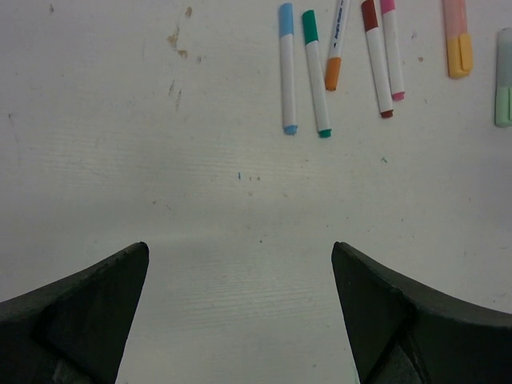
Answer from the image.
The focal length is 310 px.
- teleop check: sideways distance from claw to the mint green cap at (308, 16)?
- 0.056 m right
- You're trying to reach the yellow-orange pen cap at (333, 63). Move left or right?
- right
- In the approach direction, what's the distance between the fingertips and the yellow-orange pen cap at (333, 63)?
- 0.220 m
